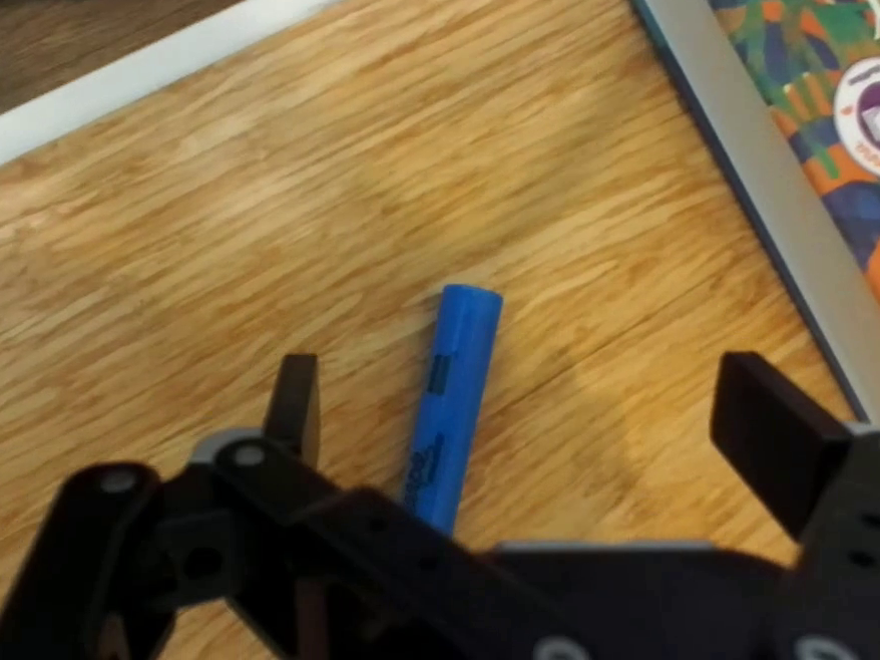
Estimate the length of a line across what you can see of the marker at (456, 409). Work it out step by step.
Real size: about 1.7 cm
Edges: (419, 402), (478, 414)
Size in the image = sqrt((478 - 419)^2 + (414 - 402)^2) = 60 px
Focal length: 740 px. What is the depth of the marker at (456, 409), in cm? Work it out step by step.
Distance = focal length * real size / size in the image = 740 * 1.7 / 60 = 21.0 cm
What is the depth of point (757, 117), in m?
0.223
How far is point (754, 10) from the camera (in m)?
0.219
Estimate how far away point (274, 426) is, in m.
0.128
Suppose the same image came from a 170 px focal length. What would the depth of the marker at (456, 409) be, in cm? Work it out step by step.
Distance = focal length * real size / size in the image = 170 * 1.7 / 60 = 4.8 cm
